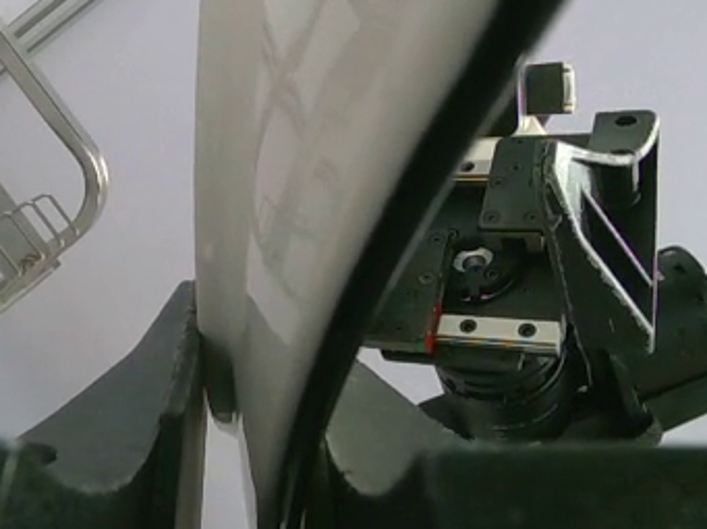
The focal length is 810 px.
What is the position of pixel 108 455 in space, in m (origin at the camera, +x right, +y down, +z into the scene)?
(-0.023, 0.017, 0.073)

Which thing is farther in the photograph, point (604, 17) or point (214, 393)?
point (604, 17)

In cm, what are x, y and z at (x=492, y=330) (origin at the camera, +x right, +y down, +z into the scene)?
(4.7, 2.3, 29.0)

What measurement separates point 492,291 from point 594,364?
86 millimetres

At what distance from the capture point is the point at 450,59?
2.33 inches

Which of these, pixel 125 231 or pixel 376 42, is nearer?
pixel 376 42

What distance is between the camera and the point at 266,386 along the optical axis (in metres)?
0.097

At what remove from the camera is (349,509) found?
67 millimetres

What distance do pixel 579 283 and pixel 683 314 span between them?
140 millimetres

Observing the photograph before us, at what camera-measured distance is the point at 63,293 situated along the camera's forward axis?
81.1 centimetres

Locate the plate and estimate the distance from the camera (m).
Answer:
[363,11], 0.070 m

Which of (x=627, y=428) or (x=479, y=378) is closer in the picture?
(x=479, y=378)

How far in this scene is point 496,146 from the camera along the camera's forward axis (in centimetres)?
33.1

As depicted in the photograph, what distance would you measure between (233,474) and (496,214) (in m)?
0.566

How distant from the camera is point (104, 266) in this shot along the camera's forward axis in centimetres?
80.8

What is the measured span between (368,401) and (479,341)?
200mm

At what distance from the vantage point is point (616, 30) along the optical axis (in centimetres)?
74.1

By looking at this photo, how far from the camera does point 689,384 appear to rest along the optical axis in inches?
14.60
